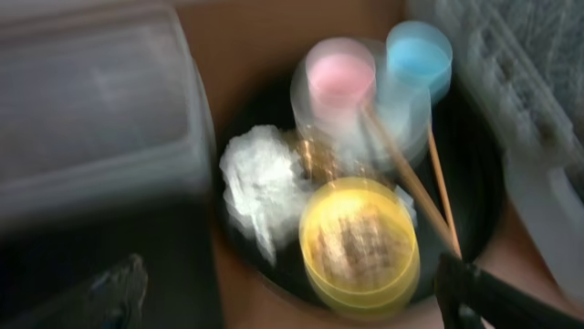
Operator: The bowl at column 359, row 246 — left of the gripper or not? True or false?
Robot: False.
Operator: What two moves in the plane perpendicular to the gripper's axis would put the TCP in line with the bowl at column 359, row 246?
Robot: Right: 0.077 m, down: 0.160 m.
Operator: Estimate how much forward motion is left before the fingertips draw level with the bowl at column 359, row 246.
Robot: 0.193 m.
